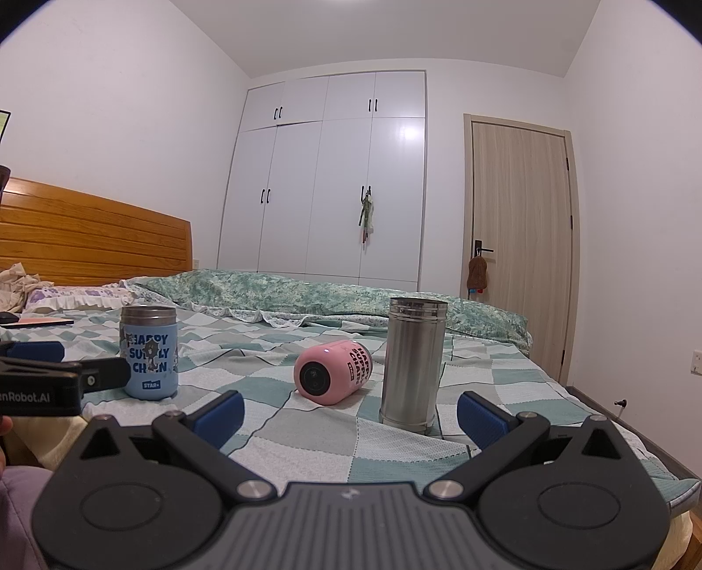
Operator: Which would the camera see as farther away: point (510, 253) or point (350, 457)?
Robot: Point (510, 253)
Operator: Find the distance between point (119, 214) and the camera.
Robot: 4.8 feet
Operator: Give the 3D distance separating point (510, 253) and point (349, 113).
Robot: 5.5 feet
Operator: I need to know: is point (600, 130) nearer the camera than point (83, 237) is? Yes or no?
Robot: No
